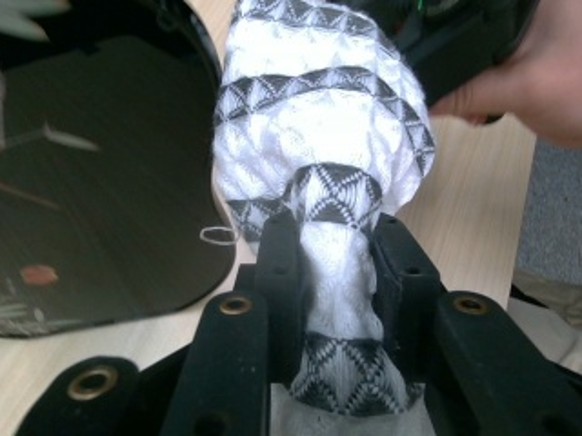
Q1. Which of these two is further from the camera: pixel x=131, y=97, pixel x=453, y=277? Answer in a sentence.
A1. Comparing pixel x=131, y=97 with pixel x=453, y=277, the object at greater depth is pixel x=453, y=277.

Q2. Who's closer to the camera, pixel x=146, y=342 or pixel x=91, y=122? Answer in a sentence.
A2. When pixel x=146, y=342 and pixel x=91, y=122 are compared by distance to the camera, the closer is pixel x=91, y=122.

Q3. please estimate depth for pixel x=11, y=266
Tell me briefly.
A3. The camera sees pixel x=11, y=266 at a depth of 18.2 centimetres.

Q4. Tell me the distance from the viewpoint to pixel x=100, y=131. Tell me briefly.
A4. The scene depth at pixel x=100, y=131 is 13.3 centimetres.

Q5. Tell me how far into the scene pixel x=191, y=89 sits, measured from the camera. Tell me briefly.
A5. The image puts pixel x=191, y=89 at a depth of 12.8 centimetres.

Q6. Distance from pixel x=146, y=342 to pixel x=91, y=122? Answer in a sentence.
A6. The real-world distance between pixel x=91, y=122 and pixel x=146, y=342 is approximately 17.2 centimetres.

